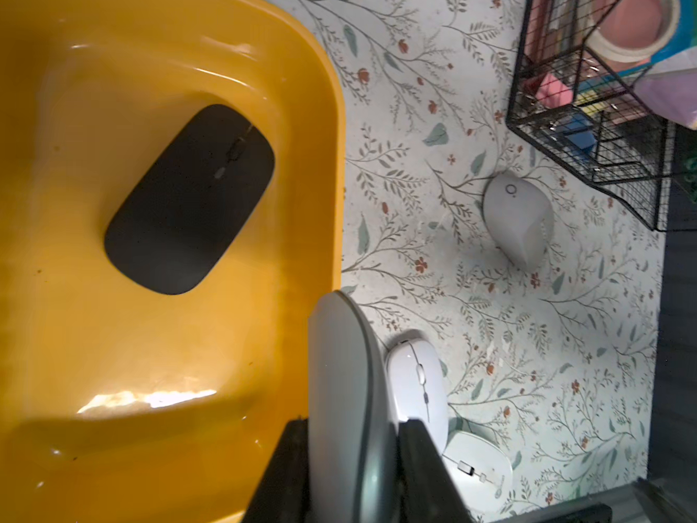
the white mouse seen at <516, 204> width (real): 3.1 inches
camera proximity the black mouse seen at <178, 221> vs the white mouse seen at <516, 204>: the black mouse
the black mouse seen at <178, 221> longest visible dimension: 4.2 inches
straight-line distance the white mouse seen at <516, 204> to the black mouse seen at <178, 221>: 11.9 inches
